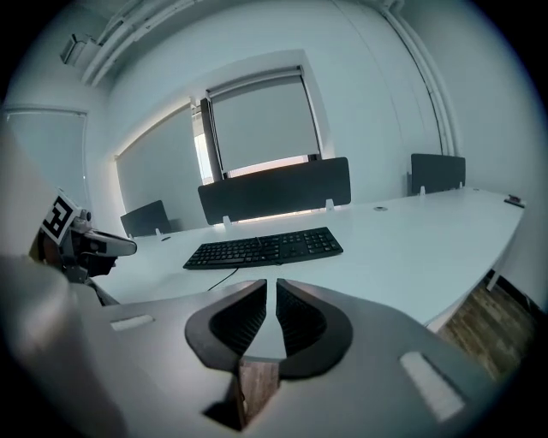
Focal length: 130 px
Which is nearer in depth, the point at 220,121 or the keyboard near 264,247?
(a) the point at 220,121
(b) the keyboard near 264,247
(b) the keyboard near 264,247
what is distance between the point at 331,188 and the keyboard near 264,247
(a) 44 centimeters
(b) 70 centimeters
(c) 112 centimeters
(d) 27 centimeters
(a) 44 centimeters
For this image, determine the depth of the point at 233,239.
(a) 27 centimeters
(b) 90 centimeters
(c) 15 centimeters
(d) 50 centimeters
(d) 50 centimeters
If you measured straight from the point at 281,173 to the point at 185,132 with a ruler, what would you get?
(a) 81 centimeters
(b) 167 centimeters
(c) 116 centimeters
(a) 81 centimeters
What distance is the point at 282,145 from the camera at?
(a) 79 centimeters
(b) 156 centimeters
(a) 79 centimeters
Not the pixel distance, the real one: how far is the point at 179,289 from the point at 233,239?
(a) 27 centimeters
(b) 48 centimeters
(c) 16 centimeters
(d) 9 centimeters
(a) 27 centimeters
